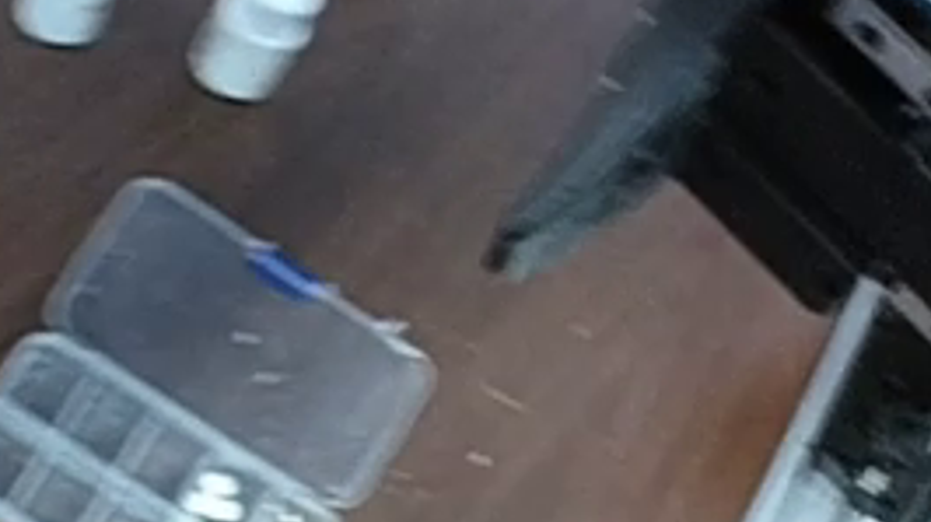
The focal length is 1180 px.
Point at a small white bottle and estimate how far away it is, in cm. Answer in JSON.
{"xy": [257, 26], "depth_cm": 45.8}
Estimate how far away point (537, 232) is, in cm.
19.8
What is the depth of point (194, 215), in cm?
45.1
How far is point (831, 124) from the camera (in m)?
0.227
